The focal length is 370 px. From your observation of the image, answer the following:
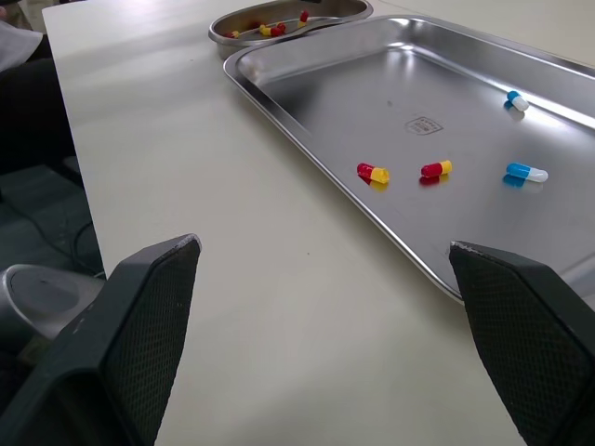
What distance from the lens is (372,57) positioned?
342 millimetres

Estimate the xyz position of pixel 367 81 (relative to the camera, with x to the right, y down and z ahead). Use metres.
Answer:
(0.058, -0.122, 0.307)

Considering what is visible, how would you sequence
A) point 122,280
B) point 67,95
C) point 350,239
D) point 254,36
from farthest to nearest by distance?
point 254,36, point 67,95, point 350,239, point 122,280

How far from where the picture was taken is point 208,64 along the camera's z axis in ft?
1.198

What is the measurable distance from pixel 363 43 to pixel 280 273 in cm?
26.9

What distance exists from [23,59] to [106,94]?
29.08 inches

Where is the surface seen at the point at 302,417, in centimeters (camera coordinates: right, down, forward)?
(0.1, 6.6, 12.4)

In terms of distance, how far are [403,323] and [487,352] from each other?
6.3 centimetres

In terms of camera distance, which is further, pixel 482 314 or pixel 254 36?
pixel 254 36

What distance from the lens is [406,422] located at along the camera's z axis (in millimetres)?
116

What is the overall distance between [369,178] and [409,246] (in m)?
0.079

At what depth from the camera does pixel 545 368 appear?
0.065 m

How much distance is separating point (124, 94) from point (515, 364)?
14.26 inches

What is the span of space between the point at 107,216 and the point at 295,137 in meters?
0.119

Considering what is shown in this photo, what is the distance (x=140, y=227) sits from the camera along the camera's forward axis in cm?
20.2

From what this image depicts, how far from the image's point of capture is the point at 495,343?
0.080 metres

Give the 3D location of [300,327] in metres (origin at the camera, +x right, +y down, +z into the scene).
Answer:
(0.001, 0.042, 0.149)

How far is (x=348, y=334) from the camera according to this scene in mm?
145

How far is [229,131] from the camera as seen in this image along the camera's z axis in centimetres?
26.8

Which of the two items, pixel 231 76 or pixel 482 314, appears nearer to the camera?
pixel 482 314

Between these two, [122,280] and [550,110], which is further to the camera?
[550,110]

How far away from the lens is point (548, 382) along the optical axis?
64 millimetres

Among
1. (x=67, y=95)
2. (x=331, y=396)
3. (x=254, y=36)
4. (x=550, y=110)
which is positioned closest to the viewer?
(x=331, y=396)
